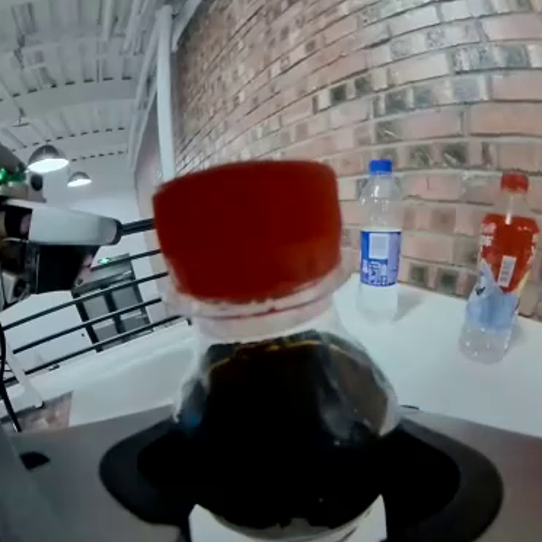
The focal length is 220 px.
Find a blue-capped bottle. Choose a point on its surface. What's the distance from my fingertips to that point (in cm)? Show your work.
Where the fingertips would meet: at (280, 397), depth ~ 10.7 cm
Blue-capped bottle: at (382, 198), depth ~ 26.6 cm
Ahead = object depth - fingertip depth = 26.6 - 10.7 = 15.9 cm
Right of the fingertips ~ 12.3 cm
Down from the fingertips ~ -17.8 cm
Distance = sqrt(ahead**2 + right**2 + down**2) = sqrt(15.9**2 + 12.3**2 + (-17.8)**2) = 26.9 cm
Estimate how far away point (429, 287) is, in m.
0.429
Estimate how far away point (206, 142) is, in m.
1.019
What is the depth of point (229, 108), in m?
0.773
